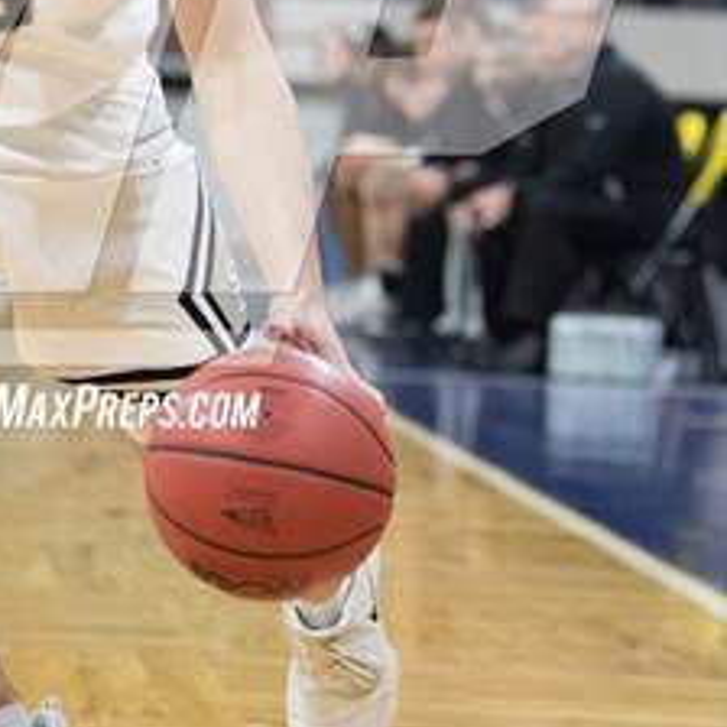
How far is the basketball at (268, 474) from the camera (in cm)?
368.6
